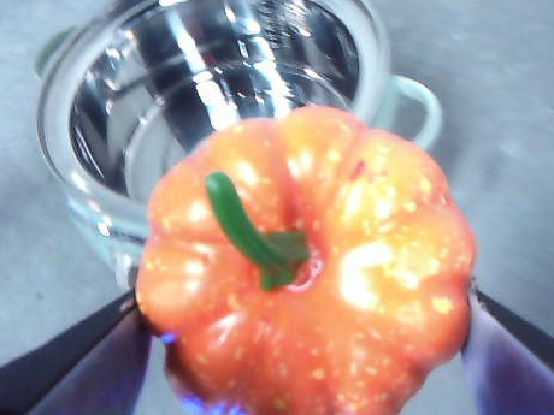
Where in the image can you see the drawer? not in the image
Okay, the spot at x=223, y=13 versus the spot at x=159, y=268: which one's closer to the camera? the spot at x=159, y=268
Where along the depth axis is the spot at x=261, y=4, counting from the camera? around 40.5cm
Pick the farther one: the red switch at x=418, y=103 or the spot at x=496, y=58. not in the image
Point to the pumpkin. x=308, y=282
